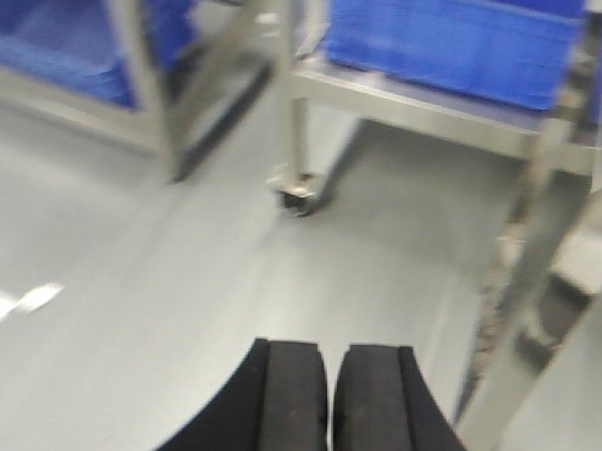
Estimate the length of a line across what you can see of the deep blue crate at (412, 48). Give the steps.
Physical span: about 32.9 cm
Endpoints: (325, 48), (569, 48)
Span in pixels = 569 - 325 = 244 px
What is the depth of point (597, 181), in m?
0.434
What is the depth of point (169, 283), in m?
1.125
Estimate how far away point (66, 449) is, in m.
1.042
